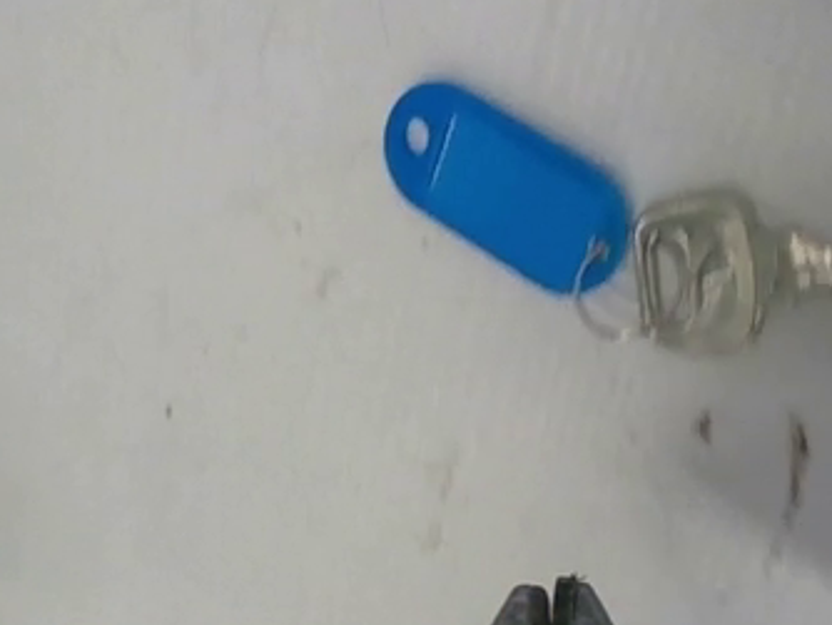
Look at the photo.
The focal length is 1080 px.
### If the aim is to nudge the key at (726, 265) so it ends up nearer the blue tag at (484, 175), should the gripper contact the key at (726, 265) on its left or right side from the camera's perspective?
right

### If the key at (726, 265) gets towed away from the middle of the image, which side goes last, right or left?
left

